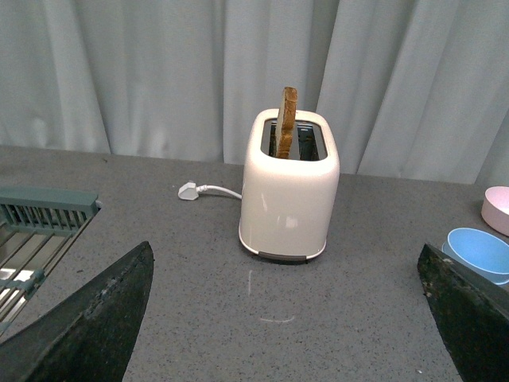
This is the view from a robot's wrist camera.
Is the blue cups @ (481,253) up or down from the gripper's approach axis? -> down
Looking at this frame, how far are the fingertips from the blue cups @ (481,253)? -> 44.8 centimetres
